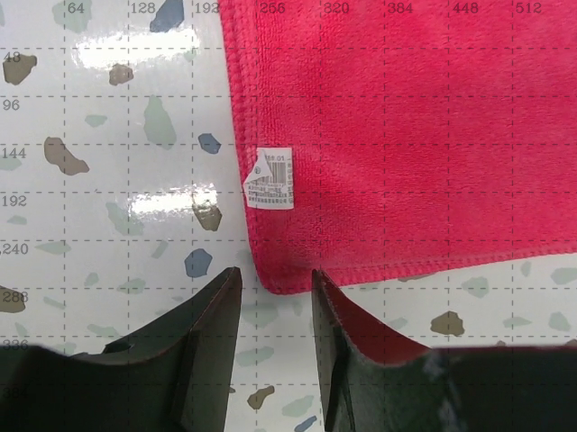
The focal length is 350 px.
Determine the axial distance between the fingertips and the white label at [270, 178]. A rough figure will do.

3 cm.

